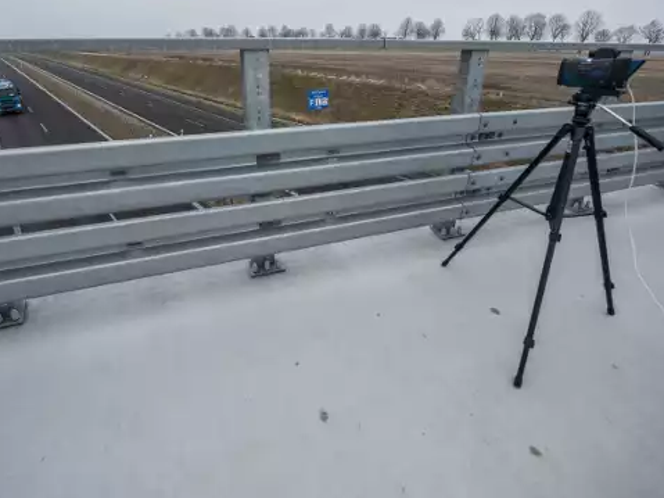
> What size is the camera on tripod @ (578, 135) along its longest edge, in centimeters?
Around 134cm long.
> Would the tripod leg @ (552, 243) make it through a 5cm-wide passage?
yes
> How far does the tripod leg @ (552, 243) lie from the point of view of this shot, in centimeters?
The camera is 162cm from the tripod leg @ (552, 243).
